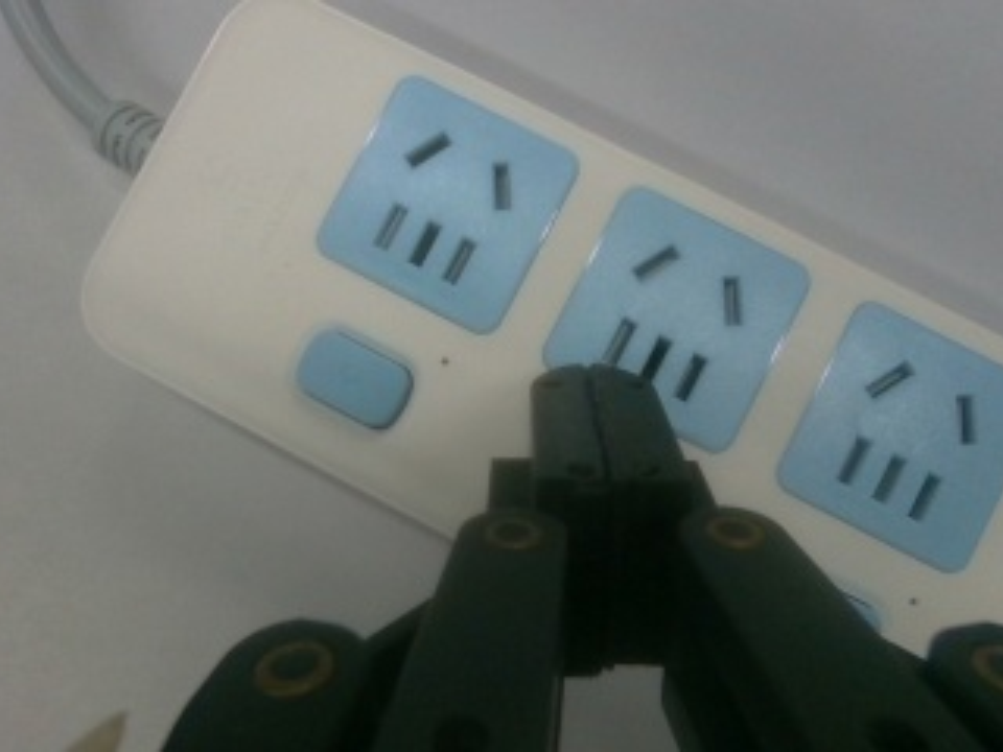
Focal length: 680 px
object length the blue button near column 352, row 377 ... 1.8 cm
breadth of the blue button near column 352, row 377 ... 1.2 cm
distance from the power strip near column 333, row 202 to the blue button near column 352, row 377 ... 2.9 cm
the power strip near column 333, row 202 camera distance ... 11.2 cm
